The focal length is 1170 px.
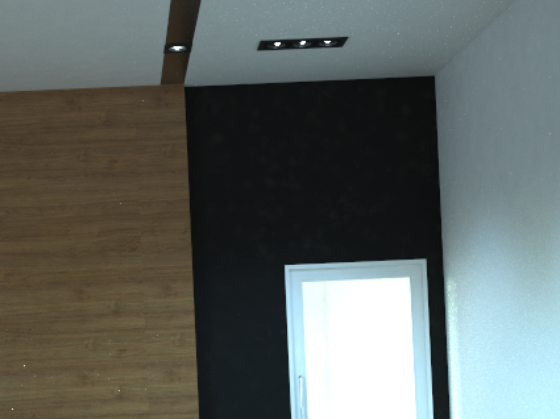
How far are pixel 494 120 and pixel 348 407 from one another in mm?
2727

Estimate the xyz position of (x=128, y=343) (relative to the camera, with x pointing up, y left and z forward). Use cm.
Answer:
(-111, 126, 965)

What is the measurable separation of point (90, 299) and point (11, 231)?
0.88m

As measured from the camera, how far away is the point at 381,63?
9.83 metres

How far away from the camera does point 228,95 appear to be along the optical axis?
1013cm

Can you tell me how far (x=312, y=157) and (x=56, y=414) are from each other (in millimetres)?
3073

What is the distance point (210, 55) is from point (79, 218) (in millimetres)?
1758

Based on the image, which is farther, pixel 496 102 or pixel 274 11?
pixel 496 102

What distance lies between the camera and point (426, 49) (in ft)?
31.1

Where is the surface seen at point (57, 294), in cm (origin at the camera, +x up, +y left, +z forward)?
(-70, 185, 962)

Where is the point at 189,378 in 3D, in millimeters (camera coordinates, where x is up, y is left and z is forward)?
(-1406, 749, 9675)

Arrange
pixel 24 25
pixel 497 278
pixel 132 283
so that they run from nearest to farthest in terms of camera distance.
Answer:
pixel 24 25, pixel 497 278, pixel 132 283

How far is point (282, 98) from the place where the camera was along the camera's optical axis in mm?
10185

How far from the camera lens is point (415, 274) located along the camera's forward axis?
10.1 m

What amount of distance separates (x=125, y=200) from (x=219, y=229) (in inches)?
32.7

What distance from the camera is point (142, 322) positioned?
9686 mm

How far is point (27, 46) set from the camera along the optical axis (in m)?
8.51

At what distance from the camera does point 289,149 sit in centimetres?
1014

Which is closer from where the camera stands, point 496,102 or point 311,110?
point 496,102

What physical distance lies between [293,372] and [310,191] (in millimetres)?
1537

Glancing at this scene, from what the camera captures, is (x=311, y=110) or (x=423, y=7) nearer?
(x=423, y=7)

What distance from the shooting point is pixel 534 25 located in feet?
26.3

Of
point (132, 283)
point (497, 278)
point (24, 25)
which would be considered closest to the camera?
point (24, 25)
